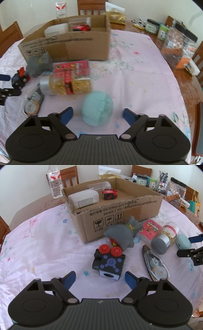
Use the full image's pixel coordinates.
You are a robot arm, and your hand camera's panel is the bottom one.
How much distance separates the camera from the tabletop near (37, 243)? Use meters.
0.206
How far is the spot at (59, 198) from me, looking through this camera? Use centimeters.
38.5
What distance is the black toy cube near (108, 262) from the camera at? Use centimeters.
14.5
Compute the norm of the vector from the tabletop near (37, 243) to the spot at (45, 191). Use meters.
1.108
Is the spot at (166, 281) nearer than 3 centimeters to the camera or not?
Nope.
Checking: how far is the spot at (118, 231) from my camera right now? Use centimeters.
16.1
